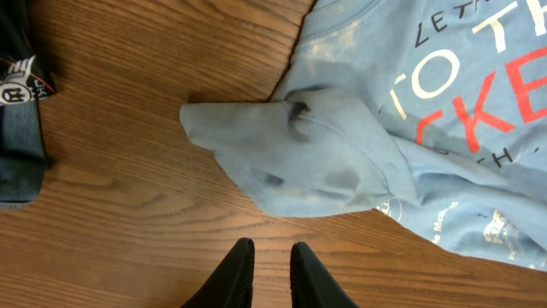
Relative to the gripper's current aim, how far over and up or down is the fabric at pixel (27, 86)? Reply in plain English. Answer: To center the fabric at pixel (27, 86) on the tool axis, the gripper moves 0.152 meters left and 0.035 meters up.
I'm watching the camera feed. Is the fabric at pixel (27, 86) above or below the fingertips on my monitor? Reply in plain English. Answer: In the photo, the fabric at pixel (27, 86) is above the fingertips.
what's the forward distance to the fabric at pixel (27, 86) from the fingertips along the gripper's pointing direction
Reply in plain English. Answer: The along-axis distance from the fingertips to the fabric at pixel (27, 86) works out to 0.100 meters.
